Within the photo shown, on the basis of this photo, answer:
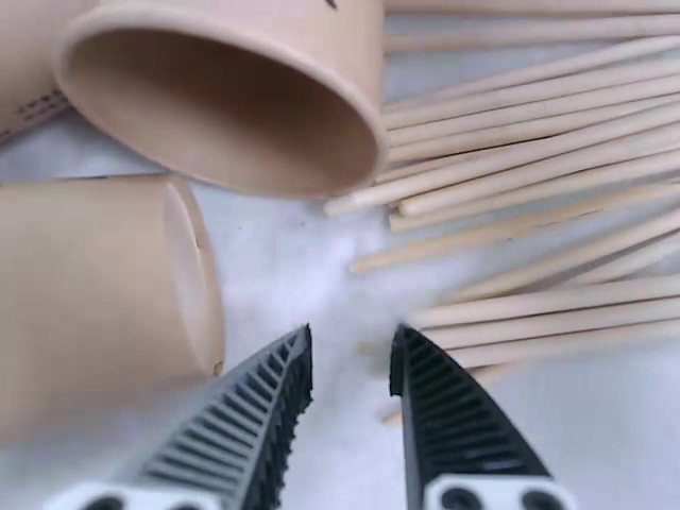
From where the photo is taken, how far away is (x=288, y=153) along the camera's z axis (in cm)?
14.1

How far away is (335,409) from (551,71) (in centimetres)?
11.6

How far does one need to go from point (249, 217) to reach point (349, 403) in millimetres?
61

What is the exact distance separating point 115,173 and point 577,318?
5.57 inches

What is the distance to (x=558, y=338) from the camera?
0.131m

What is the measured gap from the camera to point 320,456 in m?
0.131

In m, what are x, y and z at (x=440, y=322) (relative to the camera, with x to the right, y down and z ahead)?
(0.028, 0.018, 0.134)

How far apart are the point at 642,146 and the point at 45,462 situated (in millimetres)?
190

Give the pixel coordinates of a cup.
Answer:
[96,287]

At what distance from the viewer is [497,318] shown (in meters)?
0.132

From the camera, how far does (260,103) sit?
144mm

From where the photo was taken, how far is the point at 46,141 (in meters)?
0.154

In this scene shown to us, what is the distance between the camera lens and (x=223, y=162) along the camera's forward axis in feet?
0.468

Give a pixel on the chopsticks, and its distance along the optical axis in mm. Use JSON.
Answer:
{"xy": [531, 159], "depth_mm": 137}

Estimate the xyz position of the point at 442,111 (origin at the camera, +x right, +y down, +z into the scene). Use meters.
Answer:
(0.030, -0.042, 0.140)

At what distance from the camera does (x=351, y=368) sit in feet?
0.442
